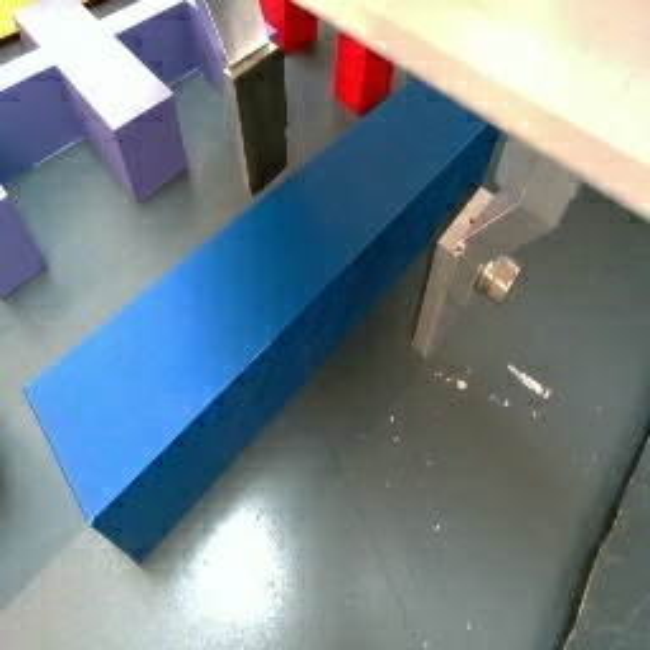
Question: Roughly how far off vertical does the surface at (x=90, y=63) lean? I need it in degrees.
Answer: 89

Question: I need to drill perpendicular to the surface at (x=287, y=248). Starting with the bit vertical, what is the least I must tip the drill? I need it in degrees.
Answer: 0

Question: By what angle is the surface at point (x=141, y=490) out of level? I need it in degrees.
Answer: 89

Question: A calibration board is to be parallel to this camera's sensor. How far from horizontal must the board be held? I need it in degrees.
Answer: 35

